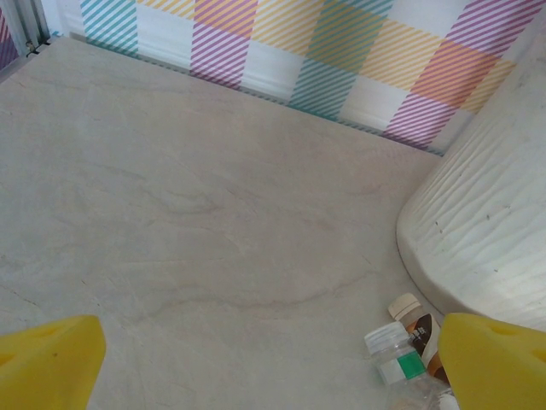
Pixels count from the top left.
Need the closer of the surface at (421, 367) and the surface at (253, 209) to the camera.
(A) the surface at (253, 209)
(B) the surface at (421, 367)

B

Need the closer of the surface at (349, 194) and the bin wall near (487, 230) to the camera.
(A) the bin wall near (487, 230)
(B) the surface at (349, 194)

A

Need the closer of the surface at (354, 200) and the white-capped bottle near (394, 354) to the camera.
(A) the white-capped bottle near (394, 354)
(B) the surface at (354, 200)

A

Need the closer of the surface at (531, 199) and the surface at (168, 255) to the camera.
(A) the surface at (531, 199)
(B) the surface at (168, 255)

A

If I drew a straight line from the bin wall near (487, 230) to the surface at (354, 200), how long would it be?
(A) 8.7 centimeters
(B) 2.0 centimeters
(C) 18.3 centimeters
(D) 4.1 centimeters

C

